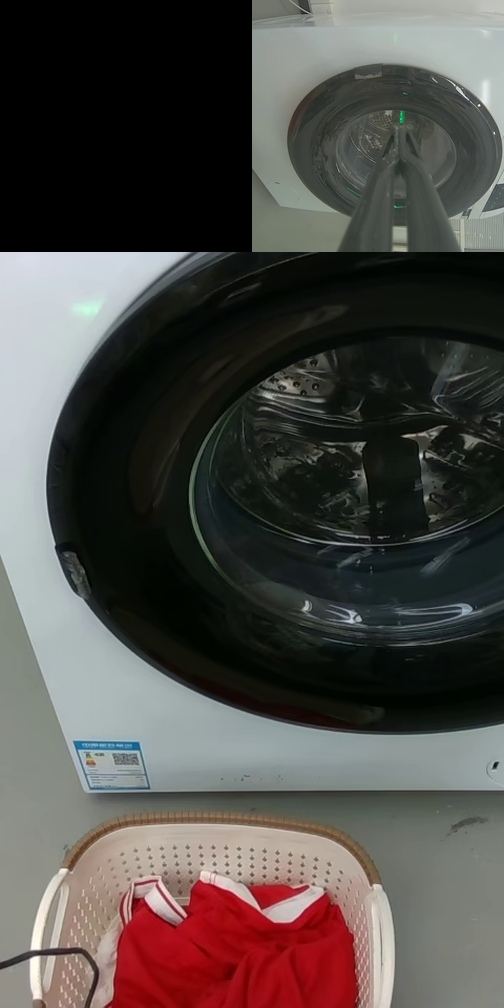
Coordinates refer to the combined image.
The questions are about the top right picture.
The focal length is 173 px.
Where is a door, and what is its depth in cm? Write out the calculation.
Location: (320, 119)
Edge pixels: (287, 138), (501, 142)
Apparent span = sqrt((501 - 287)^2 + (142 - 138)^2) = 214 px
Physical span: about 46.0 cm
Distance = focal length * physical span / apparent span = 173 * 46.0 / 214 = 37.2 cm
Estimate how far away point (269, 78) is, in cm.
34.4
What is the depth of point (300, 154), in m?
0.395
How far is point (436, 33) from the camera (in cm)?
27.8
